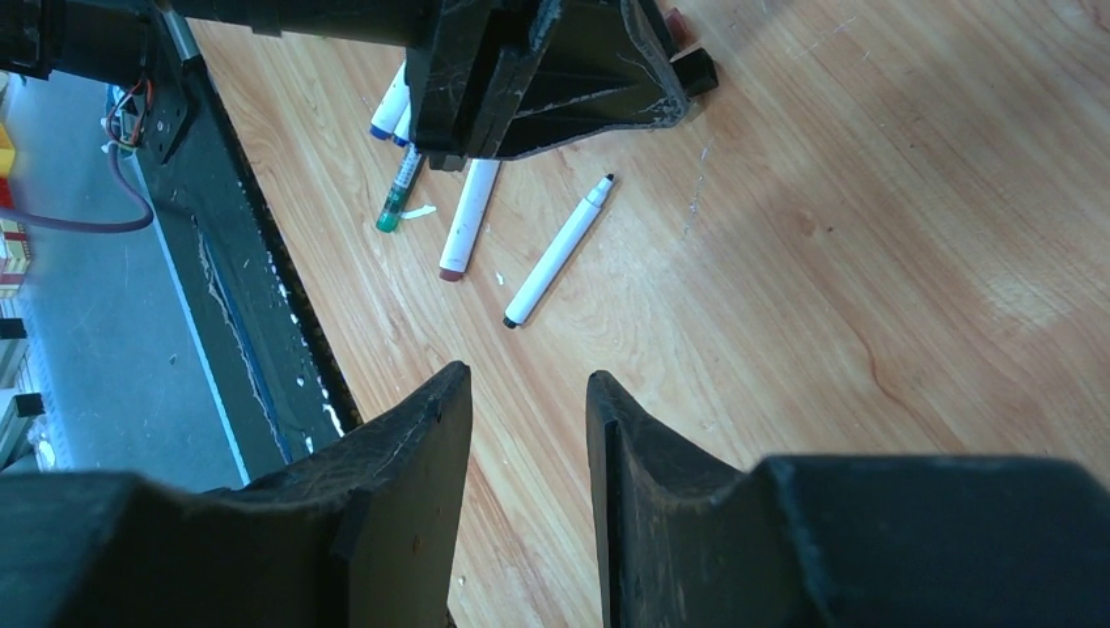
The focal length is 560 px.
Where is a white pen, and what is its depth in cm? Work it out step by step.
Position in the image: (556, 254)
Edge pixels: (508, 326), (611, 174)
Span in the image = √((611 − 508)² + (326 − 174)²) = 184 px
Physical span ≈ 8.3 cm
Distance = focal length × physical span ÷ span in the image = 560 × 8.3 ÷ 184 = 25.3 cm
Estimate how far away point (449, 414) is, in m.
0.119
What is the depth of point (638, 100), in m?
0.191
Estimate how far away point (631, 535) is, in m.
0.071
